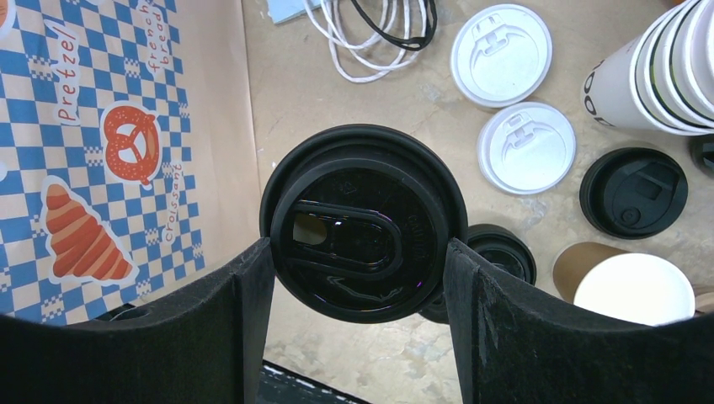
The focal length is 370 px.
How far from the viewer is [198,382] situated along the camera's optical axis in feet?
0.24

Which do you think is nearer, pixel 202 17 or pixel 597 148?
pixel 202 17

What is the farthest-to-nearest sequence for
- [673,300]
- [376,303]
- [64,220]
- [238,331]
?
[673,300]
[64,220]
[376,303]
[238,331]

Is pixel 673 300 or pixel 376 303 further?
pixel 673 300

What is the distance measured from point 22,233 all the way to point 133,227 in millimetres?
69

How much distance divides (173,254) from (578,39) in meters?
0.41

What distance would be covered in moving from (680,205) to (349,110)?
1.074 ft

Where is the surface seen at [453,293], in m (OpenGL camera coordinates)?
(0.031, -0.029, -0.125)

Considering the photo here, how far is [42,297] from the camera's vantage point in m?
0.20

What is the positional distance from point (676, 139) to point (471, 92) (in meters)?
0.20

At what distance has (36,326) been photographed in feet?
0.14

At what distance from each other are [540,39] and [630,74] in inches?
3.75

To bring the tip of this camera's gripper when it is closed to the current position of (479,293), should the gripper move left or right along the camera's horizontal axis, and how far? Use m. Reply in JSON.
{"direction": "right", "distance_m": 0.033}

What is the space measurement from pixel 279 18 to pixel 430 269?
338 millimetres

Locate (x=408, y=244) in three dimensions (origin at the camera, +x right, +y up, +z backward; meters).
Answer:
(0.017, -0.014, -0.142)

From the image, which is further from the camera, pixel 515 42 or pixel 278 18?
pixel 278 18

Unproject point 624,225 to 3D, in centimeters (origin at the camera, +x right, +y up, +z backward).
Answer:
(24.7, -1.6, -34.3)

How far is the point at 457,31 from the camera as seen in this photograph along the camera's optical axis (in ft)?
1.17

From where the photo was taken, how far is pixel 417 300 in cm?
14.7

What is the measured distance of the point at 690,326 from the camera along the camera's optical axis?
0.127ft

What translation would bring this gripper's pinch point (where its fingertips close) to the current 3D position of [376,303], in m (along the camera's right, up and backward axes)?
(0.007, -0.024, -0.001)

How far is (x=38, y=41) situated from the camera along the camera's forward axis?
7.71 inches

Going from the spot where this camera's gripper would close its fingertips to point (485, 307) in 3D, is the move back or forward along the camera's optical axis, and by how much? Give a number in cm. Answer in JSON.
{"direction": "back", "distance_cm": 5.6}

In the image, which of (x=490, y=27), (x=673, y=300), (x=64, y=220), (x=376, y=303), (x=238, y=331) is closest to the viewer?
(x=238, y=331)

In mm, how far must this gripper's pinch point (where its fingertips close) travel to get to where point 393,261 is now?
16

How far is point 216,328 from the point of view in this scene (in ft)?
0.27

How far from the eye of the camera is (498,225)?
382 mm
